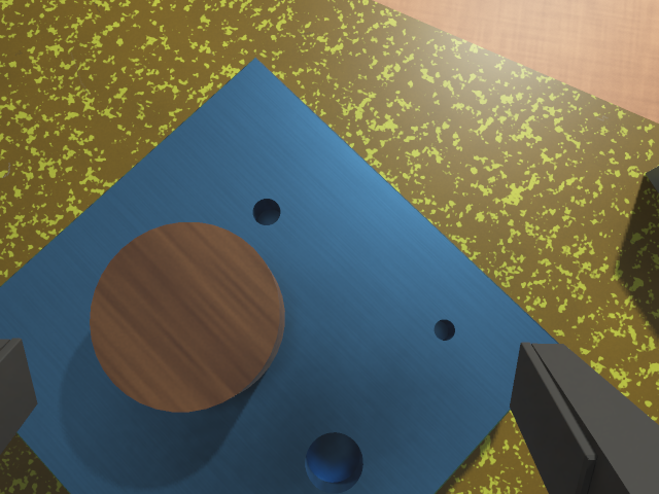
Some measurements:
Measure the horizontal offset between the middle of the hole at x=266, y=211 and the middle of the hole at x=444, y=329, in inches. 2.6 inches
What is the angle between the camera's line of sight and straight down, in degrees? 10 deg
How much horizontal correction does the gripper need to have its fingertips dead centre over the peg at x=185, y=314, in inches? 1.2 inches
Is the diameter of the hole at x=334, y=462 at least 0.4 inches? Yes
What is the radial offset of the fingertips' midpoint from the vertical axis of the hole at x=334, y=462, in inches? 1.2 inches
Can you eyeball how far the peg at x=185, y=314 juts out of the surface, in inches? 0.8 inches
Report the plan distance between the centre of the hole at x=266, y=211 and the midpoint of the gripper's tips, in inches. 1.9 inches
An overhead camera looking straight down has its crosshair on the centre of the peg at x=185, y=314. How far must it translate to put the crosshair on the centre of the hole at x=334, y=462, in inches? 2.3 inches
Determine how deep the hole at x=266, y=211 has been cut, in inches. 0.5 inches
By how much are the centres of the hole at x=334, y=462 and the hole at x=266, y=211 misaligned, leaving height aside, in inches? 3.1 inches
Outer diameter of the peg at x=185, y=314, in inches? 2.0 inches
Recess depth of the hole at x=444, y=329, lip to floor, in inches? 0.4 inches
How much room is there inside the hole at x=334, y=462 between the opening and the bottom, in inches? 0.5 inches
